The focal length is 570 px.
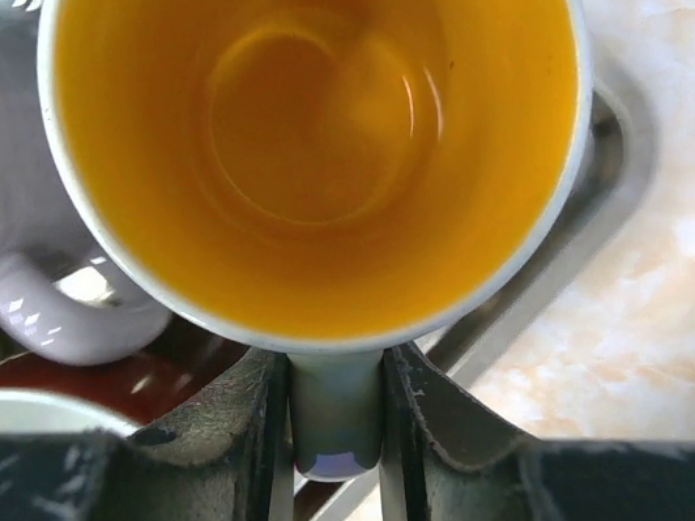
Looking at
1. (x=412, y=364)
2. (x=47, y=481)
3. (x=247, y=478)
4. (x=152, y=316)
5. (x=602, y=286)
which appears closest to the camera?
(x=47, y=481)

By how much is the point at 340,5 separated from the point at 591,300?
0.152 metres

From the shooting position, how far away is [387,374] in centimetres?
11.2

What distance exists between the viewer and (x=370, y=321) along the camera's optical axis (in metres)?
0.089

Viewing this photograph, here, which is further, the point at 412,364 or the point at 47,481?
the point at 412,364

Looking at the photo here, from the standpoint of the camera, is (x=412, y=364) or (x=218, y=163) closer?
(x=412, y=364)

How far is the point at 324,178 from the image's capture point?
0.495 feet

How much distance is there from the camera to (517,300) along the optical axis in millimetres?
215

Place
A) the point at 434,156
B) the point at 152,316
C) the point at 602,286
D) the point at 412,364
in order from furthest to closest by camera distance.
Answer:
the point at 602,286
the point at 152,316
the point at 434,156
the point at 412,364

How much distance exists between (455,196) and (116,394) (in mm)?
107

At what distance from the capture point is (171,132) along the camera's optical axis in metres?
0.123

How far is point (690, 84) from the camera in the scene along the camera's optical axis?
0.204 meters

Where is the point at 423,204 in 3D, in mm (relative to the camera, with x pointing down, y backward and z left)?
(-13, -133, -18)

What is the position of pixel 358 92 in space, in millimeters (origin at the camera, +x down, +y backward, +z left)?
(-44, -147, -3)

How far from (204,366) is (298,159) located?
111 mm

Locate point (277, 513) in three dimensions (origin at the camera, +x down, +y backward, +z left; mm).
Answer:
(43, -96, 12)

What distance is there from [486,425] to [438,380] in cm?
2.0

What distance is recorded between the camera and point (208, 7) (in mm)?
120

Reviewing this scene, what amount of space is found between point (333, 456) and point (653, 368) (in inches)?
6.64

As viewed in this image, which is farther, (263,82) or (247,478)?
(263,82)

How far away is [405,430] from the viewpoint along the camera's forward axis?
8.8 centimetres

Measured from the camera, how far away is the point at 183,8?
0.113 m

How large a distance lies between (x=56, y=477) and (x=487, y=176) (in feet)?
0.308
